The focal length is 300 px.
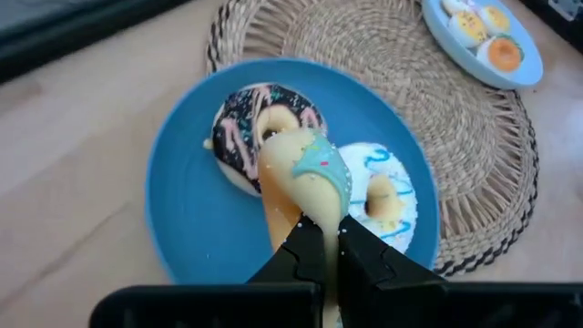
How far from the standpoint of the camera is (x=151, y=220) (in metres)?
0.159

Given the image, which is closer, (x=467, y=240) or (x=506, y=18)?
(x=467, y=240)

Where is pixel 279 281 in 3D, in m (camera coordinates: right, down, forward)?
(-0.003, 0.023, 0.059)

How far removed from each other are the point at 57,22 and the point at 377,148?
239 millimetres

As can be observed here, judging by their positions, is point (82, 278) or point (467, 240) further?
point (467, 240)

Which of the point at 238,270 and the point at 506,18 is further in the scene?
the point at 506,18

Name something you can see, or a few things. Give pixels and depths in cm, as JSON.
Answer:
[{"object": "chocolate donut", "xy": [260, 123], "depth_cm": 19.2}, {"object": "white-frosted donut", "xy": [383, 197], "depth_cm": 19.1}, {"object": "green-frosted donut", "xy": [305, 173], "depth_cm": 9.3}]

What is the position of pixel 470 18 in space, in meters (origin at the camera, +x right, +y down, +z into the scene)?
(0.215, -0.181, 0.355)

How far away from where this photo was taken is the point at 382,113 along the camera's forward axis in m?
0.230

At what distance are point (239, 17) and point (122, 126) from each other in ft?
0.477

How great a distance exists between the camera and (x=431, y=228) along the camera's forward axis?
20.4 cm

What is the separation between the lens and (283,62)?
0.220 m

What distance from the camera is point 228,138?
185 mm

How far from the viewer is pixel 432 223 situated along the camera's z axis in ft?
0.675

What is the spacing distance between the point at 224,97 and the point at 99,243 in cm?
11.9

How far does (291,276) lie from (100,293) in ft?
0.513

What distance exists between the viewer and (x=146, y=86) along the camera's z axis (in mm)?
220

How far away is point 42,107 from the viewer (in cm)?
19.2
